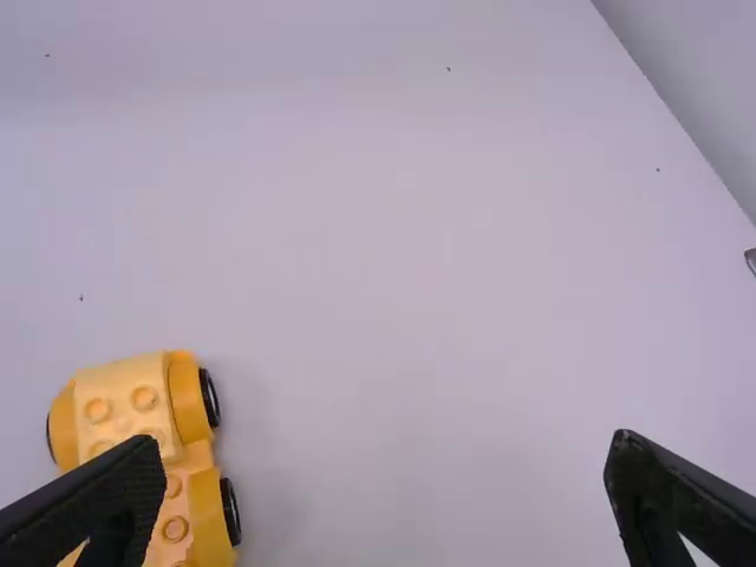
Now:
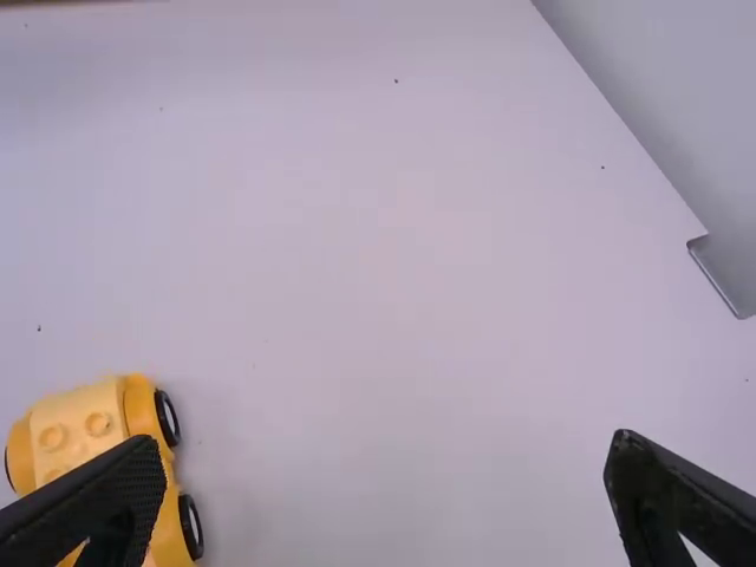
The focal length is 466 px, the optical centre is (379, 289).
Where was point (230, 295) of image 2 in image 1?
[274, 277]
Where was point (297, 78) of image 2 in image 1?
[347, 61]
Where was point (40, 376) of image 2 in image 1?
[82, 346]
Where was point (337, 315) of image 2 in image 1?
[381, 304]
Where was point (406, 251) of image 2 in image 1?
[454, 242]
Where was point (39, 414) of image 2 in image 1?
[83, 384]
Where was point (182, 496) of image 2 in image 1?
[223, 479]
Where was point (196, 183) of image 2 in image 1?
[243, 161]
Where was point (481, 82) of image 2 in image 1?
[533, 74]
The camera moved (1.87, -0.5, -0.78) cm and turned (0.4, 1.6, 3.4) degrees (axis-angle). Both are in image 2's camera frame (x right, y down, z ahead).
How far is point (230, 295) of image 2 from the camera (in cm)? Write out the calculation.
Match in image 1: (274, 277)
Lens distortion: small
Corrected for the turn = (274, 277) rotated by (-0.4, -1.6, -3.4) degrees = (260, 287)
Shift in x = 260 - 230 = 30 px
Pixels from centre = 260 - 379 = -119 px
Depth = (focal length * move right - pixels from centre * move ahead) / shift = (466 * 1.87 - (-119) * (-0.78)) / 30 = (871.42 - 92.82) / 30 = 778.6 / 30 = 26.0 cm
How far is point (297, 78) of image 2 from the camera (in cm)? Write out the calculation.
Match in image 1: (347, 61)
Lens distortion: small
Corrected for the turn = (347, 61) rotated by (-0.4, -1.6, -3.4) degrees = (321, 67)
Shift in x = 321 - 297 = 24 px
Pixels from centre = 321 - 379 = -58 px
Depth = (focal length * move right - pixels from centre * move ahead) / shift = (466 * 1.87 - (-58) * (-0.78)) / 24 = (871.42 - 45.24) / 24 = 826.18 / 24 = 34.4 cm
